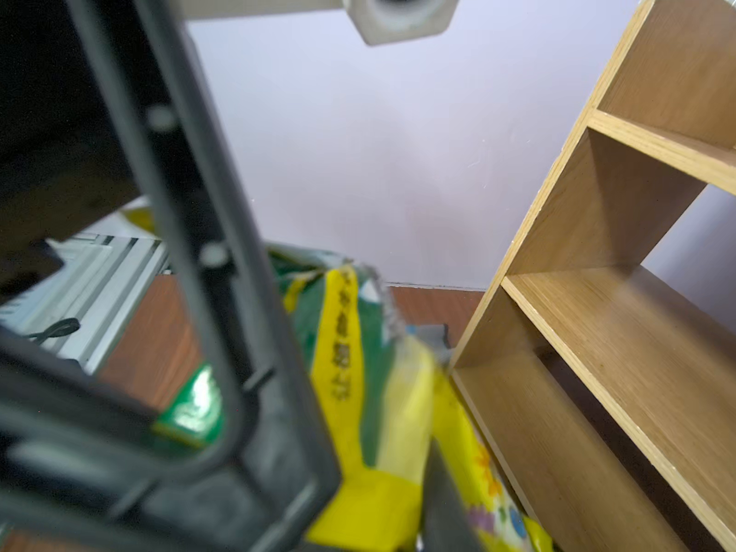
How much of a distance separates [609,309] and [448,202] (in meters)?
0.282

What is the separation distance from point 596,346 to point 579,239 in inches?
4.48

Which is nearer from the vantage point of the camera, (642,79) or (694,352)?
(642,79)

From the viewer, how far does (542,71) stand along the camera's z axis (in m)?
0.415

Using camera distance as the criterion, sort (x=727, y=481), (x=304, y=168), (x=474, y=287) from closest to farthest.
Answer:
(x=727, y=481)
(x=304, y=168)
(x=474, y=287)

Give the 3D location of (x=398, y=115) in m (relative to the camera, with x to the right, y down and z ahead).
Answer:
(0.044, -0.212, 0.436)

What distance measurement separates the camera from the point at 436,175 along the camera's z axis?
49.4 cm

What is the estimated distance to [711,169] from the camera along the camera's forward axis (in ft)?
0.568

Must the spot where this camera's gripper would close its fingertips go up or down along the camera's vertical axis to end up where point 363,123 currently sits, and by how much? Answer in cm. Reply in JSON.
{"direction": "up", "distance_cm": 25.3}

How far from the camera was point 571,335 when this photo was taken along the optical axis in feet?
0.927

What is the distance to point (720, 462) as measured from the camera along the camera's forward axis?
0.209m

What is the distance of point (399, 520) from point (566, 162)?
28.6 cm

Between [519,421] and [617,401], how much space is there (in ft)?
0.616

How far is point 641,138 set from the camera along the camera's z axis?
20.8 cm

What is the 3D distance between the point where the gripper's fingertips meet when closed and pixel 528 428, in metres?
0.386

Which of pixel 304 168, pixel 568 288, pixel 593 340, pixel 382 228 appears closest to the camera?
pixel 593 340

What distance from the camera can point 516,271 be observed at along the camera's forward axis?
0.333 meters

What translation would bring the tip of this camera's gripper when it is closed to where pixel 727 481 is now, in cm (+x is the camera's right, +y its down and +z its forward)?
(24.1, 8.1, 10.3)

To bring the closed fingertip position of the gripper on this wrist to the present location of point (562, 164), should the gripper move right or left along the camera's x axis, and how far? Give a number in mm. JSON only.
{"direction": "right", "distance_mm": 162}

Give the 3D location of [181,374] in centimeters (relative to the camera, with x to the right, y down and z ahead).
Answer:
(-22.3, 11.0, 38.3)

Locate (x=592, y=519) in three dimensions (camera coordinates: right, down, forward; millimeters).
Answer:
(243, 245, 319)

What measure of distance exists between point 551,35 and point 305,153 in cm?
35.8

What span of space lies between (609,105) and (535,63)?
0.234 m

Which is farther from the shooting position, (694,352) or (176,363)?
(176,363)

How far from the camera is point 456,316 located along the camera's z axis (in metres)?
0.564

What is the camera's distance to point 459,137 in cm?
46.3
